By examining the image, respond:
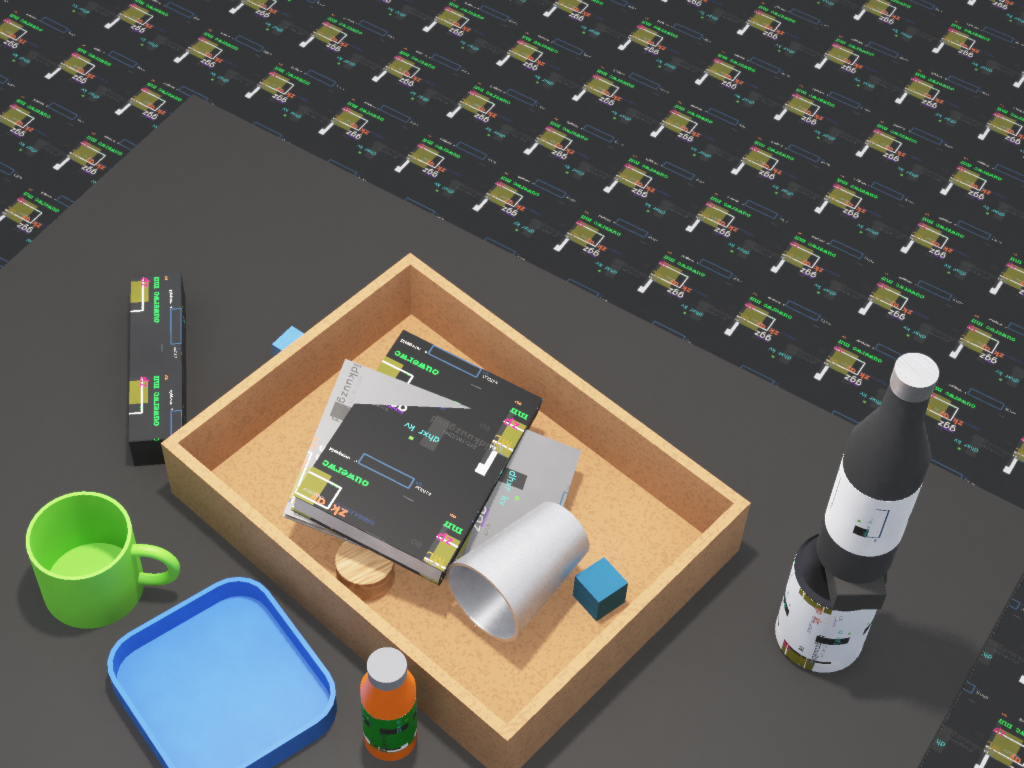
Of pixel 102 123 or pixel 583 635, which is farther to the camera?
pixel 102 123

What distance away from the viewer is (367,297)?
1619 mm

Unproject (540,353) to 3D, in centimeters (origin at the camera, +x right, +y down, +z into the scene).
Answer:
(2.5, -2.7, 158.5)

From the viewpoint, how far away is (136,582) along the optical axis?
4.883ft

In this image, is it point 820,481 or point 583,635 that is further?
point 820,481

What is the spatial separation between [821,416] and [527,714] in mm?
448

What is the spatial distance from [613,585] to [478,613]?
115 mm

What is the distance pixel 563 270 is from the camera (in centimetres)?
295.6

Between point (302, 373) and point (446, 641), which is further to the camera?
point (302, 373)

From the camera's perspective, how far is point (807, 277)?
2.96 metres

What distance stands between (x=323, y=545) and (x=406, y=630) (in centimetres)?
11.1

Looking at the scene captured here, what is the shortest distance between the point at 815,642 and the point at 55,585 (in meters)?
0.61

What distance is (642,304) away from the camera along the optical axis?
9.568ft

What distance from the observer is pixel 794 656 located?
4.845 feet

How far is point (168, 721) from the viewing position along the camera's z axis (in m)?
1.44

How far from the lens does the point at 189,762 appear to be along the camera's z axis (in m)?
1.42

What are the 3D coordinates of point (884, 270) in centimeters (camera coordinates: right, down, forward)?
(62.1, -18.9, 297.7)
